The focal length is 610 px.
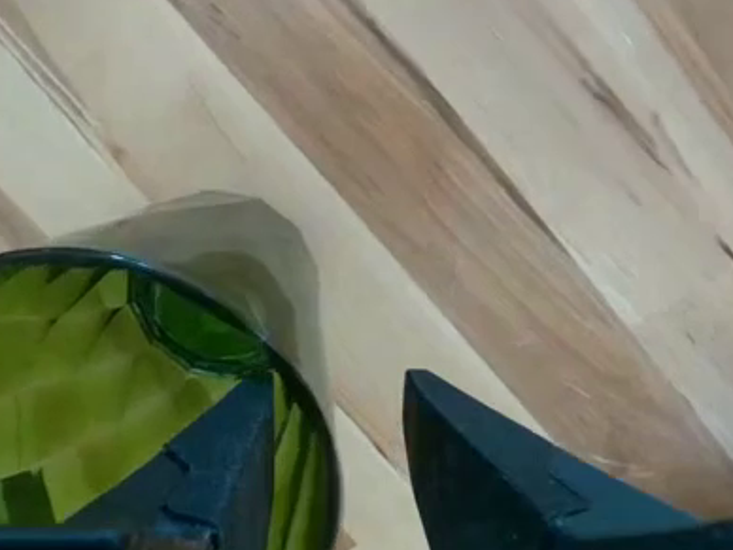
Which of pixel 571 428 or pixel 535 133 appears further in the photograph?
pixel 571 428

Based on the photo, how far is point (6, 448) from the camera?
0.430ft

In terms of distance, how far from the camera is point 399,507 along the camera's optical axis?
9.65 inches

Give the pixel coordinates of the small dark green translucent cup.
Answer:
(97,403)

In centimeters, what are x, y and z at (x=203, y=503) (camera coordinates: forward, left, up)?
(5.9, 1.6, -2.3)

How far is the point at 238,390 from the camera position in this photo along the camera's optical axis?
0.093 m

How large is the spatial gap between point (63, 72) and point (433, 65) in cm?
11.9

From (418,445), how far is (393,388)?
133 millimetres

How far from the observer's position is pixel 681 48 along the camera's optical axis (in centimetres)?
19.2

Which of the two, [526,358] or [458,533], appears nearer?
[458,533]

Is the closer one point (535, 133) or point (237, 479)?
point (237, 479)

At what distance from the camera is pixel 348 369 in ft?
0.740

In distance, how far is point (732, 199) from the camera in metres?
0.207

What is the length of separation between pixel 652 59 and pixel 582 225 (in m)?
0.052

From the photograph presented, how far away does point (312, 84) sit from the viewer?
0.636 ft

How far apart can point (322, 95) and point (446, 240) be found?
2.47 inches

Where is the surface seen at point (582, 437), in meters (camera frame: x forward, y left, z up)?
(0.235, -0.078, -0.060)

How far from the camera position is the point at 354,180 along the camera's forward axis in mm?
204
